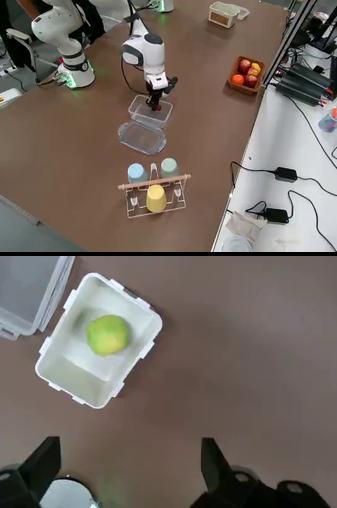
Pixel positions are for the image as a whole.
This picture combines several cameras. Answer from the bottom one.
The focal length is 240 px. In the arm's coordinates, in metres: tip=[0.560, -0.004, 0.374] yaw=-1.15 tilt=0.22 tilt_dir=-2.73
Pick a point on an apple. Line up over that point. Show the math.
Apple: at (108, 334)
Spot straight below the gripper: (143, 327)
Gap right in the image ≈ -0.066 m
Gap up in the image ≈ 0.000 m
Image right, in the arm's axes = (cos(yaw), sin(yaw)) = (cos(-1.15), sin(-1.15)) = (0.408, -0.913)
Image up, in the arm's axes = (-sin(yaw), cos(yaw)) = (0.913, 0.408)
Move = gap right × image right + gap up × image up = -0.066 × (0.408, -0.913) + 0.000 × (0.913, 0.408) = (-0.027, 0.060) m
New position = tip + move = (0.560, -0.004) + (-0.027, 0.060) = (0.533, 0.056) m
Length of the move = √((-0.027)² + 0.060²) = 0.066 m
Lined up before moving (within 0.02 m)? 0.066 ≥ 0.02, so no
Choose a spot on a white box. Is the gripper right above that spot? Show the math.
White box: at (78, 379)
Spot straight below the gripper: (143, 327)
Gap right in the image ≈ -0.139 m
Gap up in the image ≈ -0.100 m
Image right, in the arm's axes = (cos(yaw), sin(yaw)) = (cos(-1.15), sin(-1.15)) = (0.408, -0.913)
Image up, in the arm's axes = (-sin(yaw), cos(yaw)) = (0.913, 0.408)
Move = gap right × image right + gap up × image up = -0.139 × (0.408, -0.913) + (-0.100) × (0.913, 0.408) = (-0.148, 0.086) m
New position = tip + move = (0.560, -0.004) + (-0.148, 0.086) = (0.412, 0.082) m
Length of the move = √((-0.148)² + 0.086²) = 0.171 m
Lined up (within 0.02 m)? 0.171 ≥ 0.02, so no
